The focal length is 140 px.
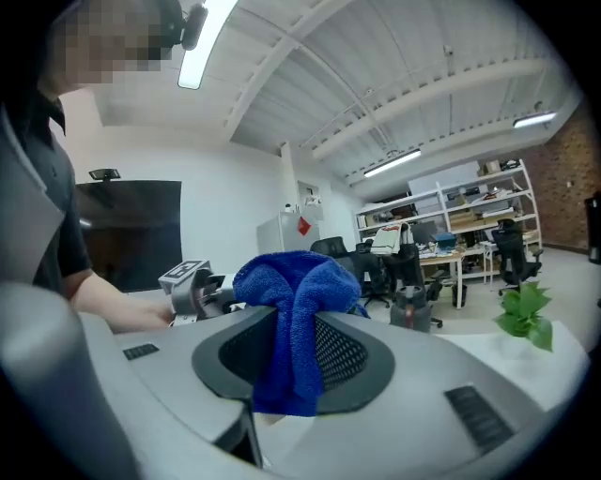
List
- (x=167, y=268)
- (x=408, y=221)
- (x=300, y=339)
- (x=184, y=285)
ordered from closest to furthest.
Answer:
(x=300, y=339) → (x=184, y=285) → (x=167, y=268) → (x=408, y=221)

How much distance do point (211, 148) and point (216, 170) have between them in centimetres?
32.6

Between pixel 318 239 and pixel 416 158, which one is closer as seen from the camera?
pixel 318 239

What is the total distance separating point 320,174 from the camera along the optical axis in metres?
2.43

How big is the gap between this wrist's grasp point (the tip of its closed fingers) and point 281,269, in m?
0.03

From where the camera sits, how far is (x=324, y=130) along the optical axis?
1928 mm

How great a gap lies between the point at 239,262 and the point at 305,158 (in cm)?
195.0

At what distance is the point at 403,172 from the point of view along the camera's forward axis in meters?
2.79

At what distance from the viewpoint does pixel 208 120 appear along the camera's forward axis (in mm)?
1324

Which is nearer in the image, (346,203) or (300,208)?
(300,208)

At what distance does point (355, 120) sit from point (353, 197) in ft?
7.16

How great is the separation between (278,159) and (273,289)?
7.940ft

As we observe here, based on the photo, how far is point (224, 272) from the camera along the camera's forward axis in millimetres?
1356

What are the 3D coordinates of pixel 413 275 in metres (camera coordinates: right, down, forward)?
(1.170, 0.373, 1.160)

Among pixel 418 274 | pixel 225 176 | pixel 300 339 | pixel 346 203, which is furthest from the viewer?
pixel 346 203

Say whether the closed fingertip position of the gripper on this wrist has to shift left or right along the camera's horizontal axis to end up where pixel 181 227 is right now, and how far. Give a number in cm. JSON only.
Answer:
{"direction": "left", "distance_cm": 110.1}

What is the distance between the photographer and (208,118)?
4.232ft

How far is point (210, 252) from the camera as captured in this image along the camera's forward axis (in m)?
1.30

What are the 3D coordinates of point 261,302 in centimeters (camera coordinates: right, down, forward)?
(-2.6, 4.8, 9.9)

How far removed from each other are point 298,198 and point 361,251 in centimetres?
129.6

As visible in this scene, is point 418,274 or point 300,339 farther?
point 418,274

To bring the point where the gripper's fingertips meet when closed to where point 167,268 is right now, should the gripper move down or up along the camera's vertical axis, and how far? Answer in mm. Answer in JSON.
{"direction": "down", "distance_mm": 133}

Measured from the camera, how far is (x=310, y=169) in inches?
89.17

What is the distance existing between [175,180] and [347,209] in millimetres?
3321

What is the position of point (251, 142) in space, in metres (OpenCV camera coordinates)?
(-0.680, -1.424, 1.835)

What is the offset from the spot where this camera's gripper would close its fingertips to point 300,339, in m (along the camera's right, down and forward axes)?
(0.010, 0.022, -0.016)

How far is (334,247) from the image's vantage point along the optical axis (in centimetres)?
116.6
